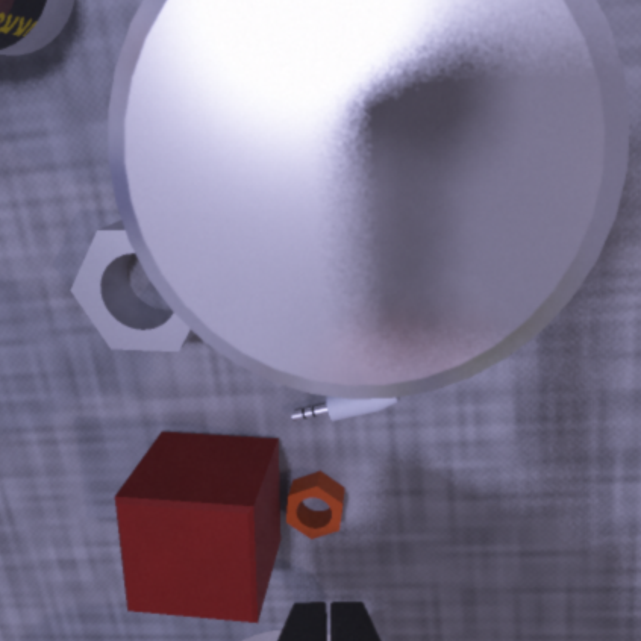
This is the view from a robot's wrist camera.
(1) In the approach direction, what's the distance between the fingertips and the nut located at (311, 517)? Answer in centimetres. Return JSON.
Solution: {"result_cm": 9.2}
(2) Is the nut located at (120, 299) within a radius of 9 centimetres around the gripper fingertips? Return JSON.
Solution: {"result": false}
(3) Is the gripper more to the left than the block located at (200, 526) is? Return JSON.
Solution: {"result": false}
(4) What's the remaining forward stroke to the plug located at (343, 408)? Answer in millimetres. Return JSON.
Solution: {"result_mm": 92}
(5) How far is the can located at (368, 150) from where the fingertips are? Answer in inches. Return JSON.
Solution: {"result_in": 3.7}
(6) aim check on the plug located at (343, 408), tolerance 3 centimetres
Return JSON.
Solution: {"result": true}
